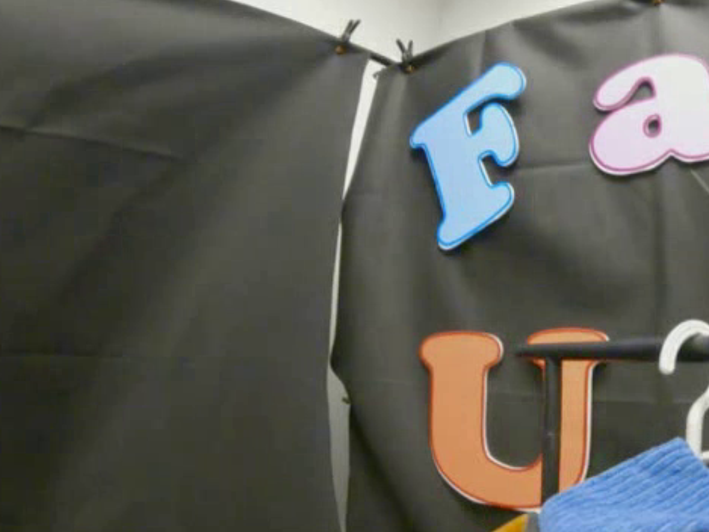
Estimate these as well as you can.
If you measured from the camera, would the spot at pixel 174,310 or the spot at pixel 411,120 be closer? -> The spot at pixel 174,310
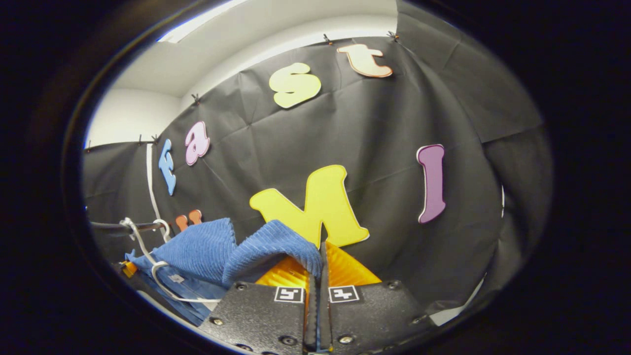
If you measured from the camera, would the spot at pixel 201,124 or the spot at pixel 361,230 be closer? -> The spot at pixel 361,230
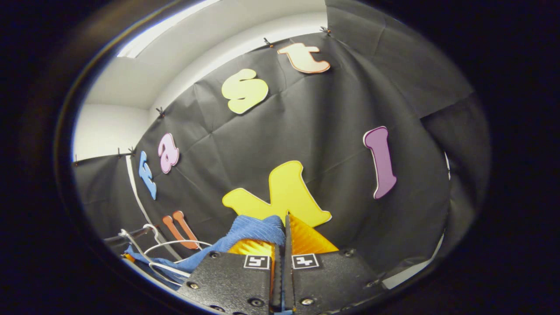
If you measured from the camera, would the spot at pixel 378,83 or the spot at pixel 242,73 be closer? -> The spot at pixel 378,83
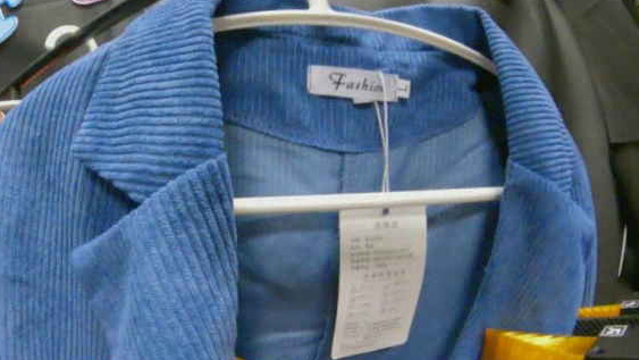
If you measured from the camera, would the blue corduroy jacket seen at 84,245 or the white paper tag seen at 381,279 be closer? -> The blue corduroy jacket
